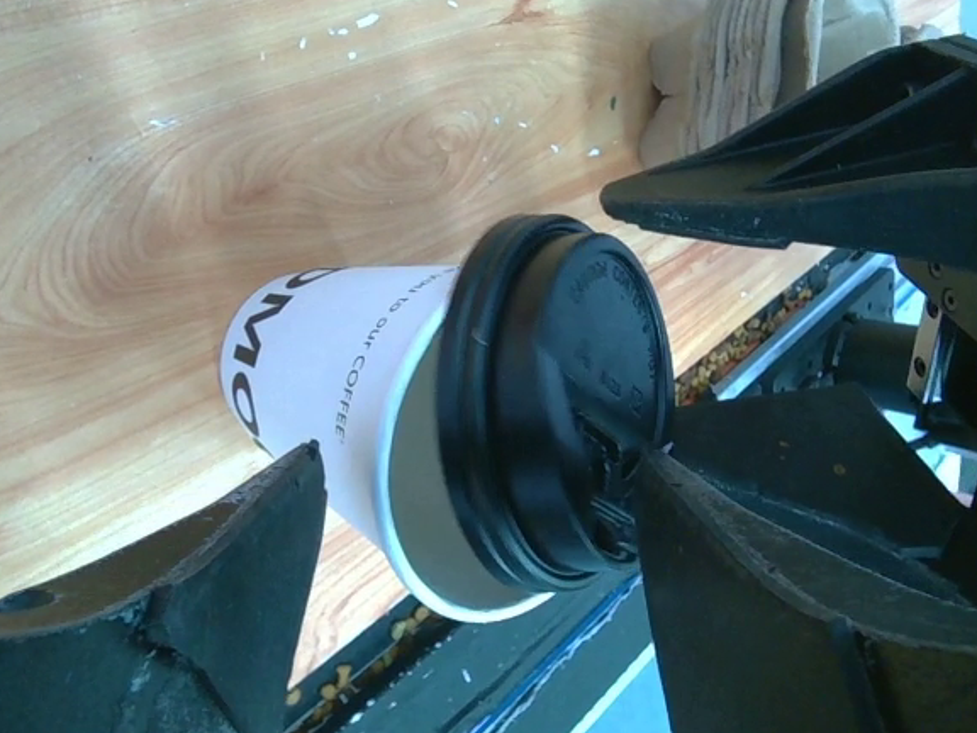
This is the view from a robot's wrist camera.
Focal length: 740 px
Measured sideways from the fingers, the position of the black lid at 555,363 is 15mm to the right.
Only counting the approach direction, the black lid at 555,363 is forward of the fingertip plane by 14mm.
